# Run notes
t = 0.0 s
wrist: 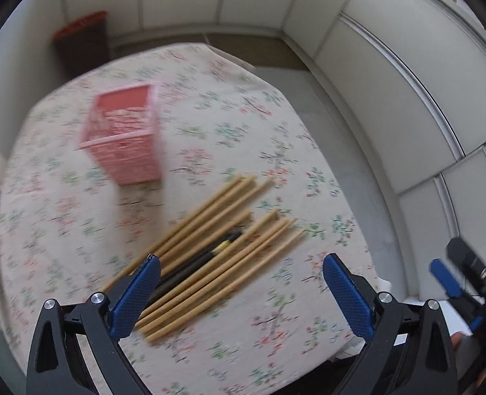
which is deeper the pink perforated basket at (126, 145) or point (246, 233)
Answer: point (246, 233)
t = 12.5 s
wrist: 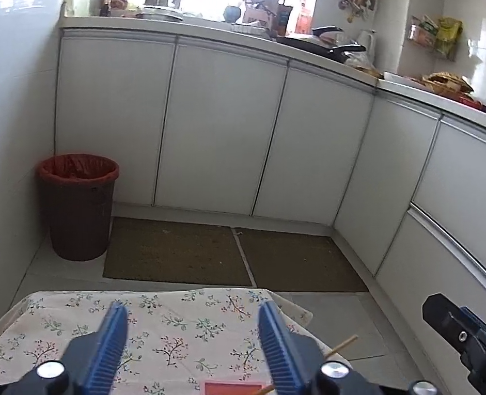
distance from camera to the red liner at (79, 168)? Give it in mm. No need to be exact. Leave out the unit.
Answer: 997
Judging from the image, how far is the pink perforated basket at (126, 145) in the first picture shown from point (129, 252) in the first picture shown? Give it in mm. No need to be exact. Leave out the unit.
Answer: 157
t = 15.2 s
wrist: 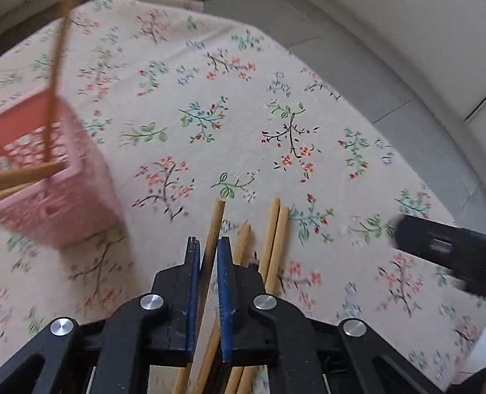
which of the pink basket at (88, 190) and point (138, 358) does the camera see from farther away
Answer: pink basket at (88, 190)
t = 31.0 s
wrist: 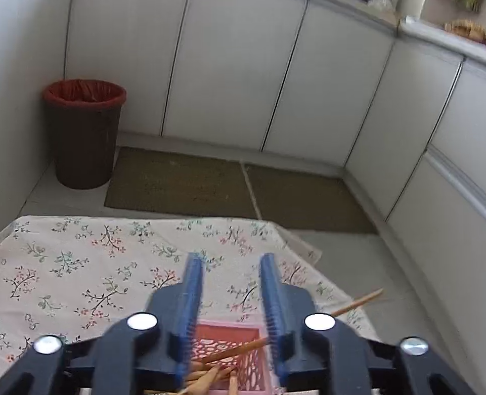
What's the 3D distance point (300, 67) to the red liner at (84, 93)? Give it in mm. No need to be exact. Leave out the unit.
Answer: 773
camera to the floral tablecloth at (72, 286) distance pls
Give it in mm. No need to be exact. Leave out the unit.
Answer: 361
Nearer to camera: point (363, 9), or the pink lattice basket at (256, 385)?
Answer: pink lattice basket at (256, 385)
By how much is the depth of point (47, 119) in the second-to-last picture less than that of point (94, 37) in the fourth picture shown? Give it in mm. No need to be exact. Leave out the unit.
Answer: 734
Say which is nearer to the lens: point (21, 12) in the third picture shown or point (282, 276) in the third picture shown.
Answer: point (282, 276) in the third picture shown
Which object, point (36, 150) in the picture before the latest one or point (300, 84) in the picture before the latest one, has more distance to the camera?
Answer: point (300, 84) in the picture before the latest one
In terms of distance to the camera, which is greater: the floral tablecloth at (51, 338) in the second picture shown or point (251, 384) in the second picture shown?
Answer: floral tablecloth at (51, 338) in the second picture shown
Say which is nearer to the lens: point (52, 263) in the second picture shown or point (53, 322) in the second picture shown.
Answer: point (53, 322) in the second picture shown
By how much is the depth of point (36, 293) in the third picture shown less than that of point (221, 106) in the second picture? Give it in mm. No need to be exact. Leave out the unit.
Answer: 921
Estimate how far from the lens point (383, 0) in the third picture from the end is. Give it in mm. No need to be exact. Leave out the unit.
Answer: 1466
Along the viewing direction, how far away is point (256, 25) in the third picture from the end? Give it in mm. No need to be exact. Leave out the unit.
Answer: 1413
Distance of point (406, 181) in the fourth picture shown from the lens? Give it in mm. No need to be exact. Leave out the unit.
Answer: 975
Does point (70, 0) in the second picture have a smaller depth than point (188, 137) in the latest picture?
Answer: yes
